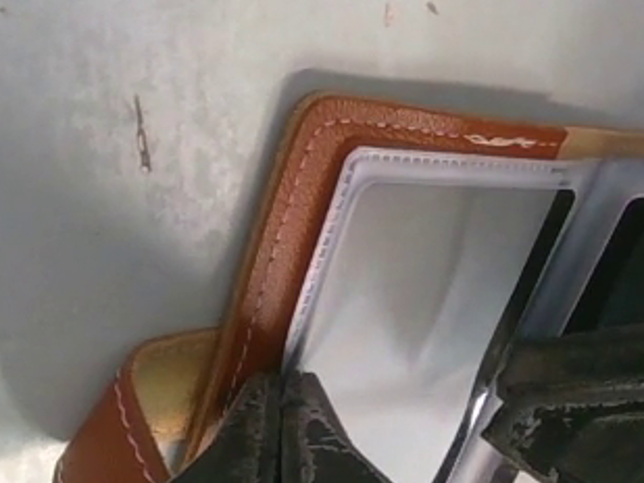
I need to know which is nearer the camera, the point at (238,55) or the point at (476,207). The point at (238,55).
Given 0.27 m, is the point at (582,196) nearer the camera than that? Yes.
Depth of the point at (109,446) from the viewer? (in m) 0.128 m.
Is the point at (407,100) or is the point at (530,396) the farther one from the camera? The point at (530,396).
